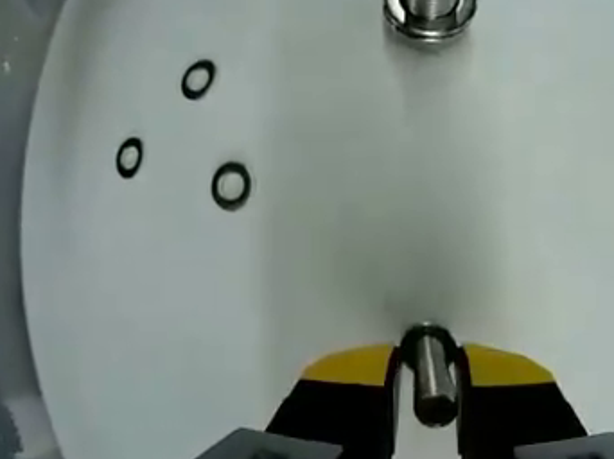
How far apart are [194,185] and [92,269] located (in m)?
0.075

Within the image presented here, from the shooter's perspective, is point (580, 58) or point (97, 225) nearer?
point (580, 58)

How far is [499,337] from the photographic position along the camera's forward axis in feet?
0.392

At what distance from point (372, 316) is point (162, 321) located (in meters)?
0.091

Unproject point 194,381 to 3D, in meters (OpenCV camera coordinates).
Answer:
(-0.051, 0.065, 0.151)

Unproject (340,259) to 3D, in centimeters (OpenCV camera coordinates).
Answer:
(1.2, 1.1, 13.6)

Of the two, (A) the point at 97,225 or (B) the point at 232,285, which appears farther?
(A) the point at 97,225

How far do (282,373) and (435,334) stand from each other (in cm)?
6.0

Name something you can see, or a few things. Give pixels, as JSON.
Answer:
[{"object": "small bolt", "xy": [433, 377]}]

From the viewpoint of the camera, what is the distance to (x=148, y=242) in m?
0.160

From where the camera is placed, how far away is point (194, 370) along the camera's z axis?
5.94 inches

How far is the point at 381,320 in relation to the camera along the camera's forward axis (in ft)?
0.430

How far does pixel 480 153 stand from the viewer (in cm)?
12.4

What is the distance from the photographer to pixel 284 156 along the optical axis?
0.144 metres

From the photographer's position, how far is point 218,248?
0.150 metres

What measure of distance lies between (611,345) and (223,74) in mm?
195

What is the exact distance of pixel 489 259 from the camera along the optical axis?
4.80 inches

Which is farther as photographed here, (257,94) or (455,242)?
(257,94)
